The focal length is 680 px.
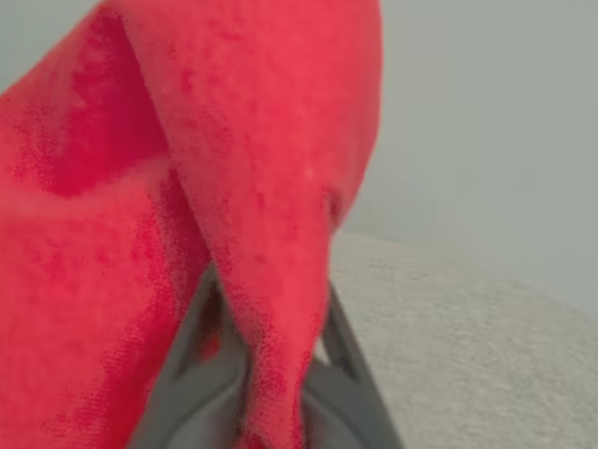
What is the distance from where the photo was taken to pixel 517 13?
0.462 meters

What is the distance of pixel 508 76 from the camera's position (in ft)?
1.616

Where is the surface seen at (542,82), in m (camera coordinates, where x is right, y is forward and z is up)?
(0.175, 0.495, 0.103)

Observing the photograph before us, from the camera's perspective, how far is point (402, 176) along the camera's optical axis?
0.554 m

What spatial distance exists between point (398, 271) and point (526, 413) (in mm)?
76

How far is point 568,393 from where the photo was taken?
252mm

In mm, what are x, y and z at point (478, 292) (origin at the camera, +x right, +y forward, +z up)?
(75, 287, -29)

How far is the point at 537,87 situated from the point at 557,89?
0.014m

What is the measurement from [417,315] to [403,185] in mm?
314

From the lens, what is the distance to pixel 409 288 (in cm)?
27.2

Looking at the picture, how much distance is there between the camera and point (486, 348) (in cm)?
25.4

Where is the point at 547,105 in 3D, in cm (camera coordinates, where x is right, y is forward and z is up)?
(18.3, 50.7, 8.8)

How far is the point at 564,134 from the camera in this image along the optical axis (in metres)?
0.523

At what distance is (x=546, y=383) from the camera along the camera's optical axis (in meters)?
0.251

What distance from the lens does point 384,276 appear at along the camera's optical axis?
0.896ft
